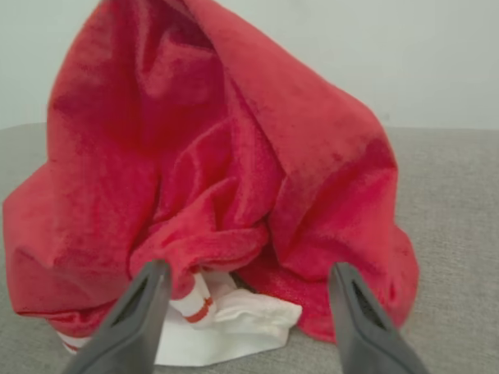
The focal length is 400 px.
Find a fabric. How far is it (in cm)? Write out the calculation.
Location: (189, 180)
Endpoints: (48, 153), (394, 158)
Size in the image = √((394 − 48)² + (158 − 153)²) = 346 px
True size ≈ 14.5 cm
Distance from the camera = focal length × true size ÷ size in the image = 400 × 14.5 ÷ 346 = 16.8 cm
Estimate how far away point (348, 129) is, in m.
0.164
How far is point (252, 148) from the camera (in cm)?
16.7
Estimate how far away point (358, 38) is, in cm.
56.6
